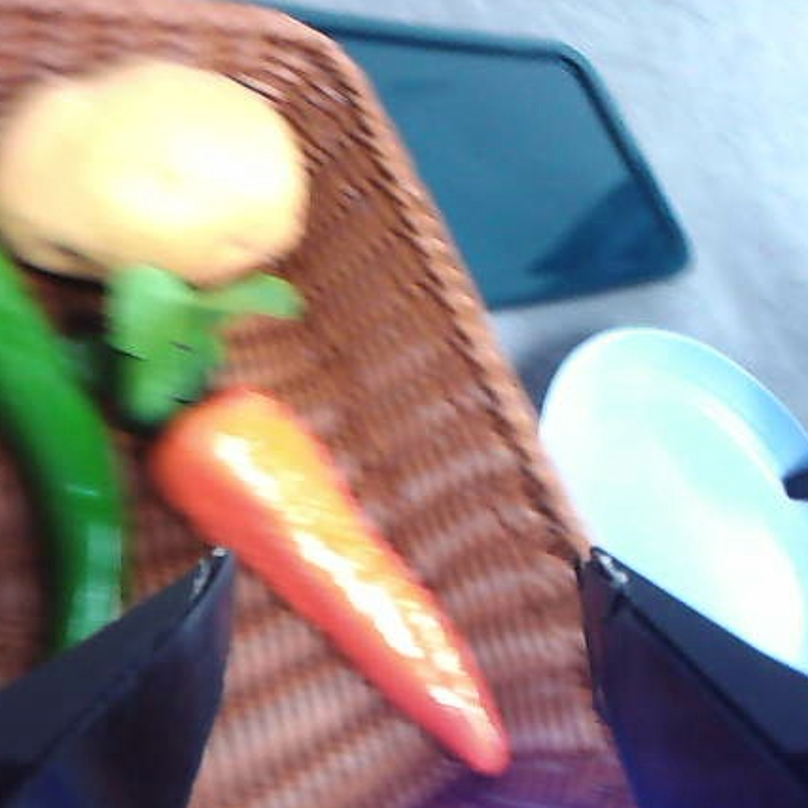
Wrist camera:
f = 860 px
If the green pepper near column 0, row 369 were pushed straight away from the tan-yellow potato near column 146, row 169, which way would it move from the camera's view, left or right?
Left.
If you reflected this image in a mirror held along its bottom edge, would the reflection show the green pepper near column 0, row 369 to the left or right of the tan-yellow potato near column 146, row 169?
Left.
